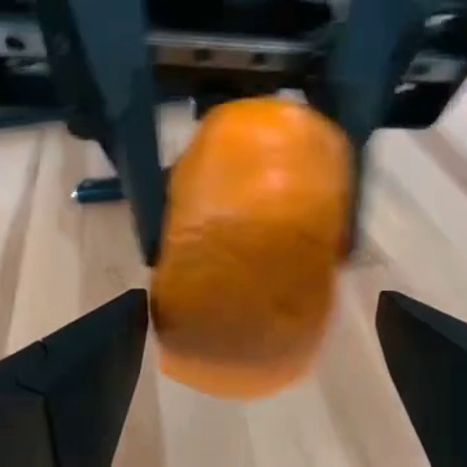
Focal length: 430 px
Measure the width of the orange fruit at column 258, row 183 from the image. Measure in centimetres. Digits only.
4.0
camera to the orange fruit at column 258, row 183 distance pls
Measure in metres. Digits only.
0.089
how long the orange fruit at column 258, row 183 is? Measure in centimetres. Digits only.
7.6
